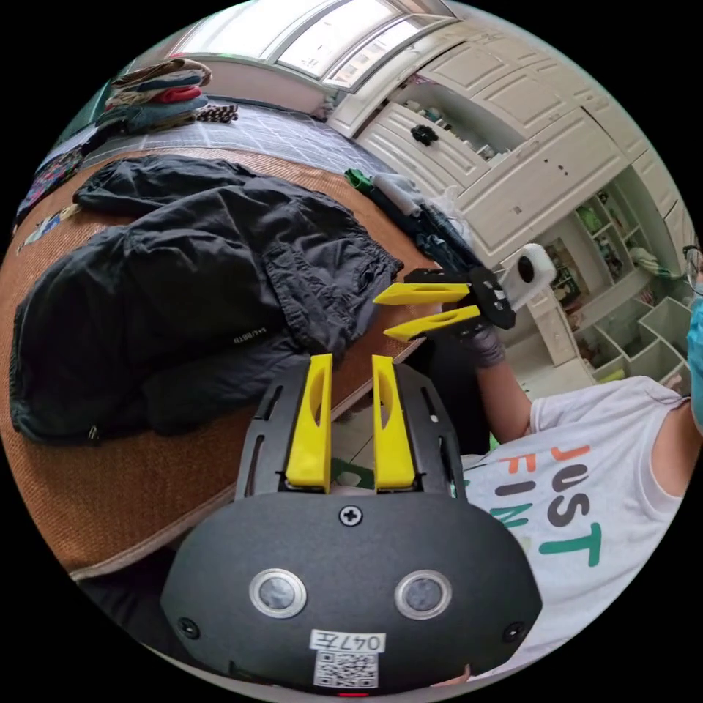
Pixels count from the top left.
The point at (x=346, y=173) lies at roughly 691 millimeters from the camera.
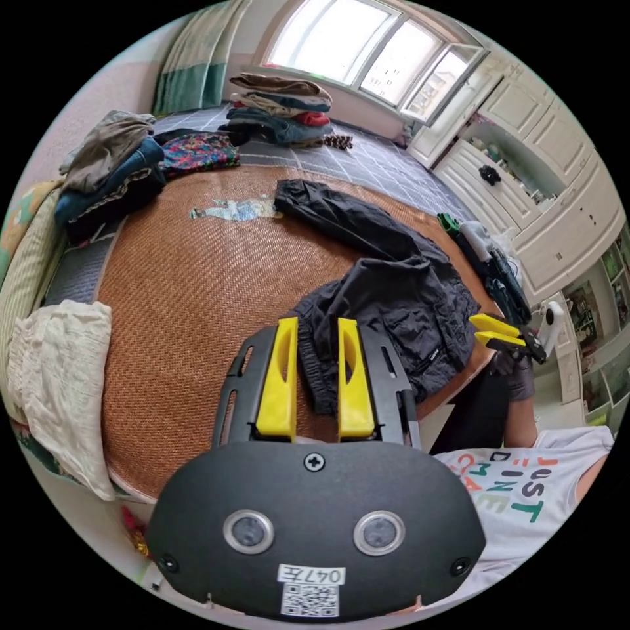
The point at (x=269, y=260) lies at roughly 290 millimeters from the camera.
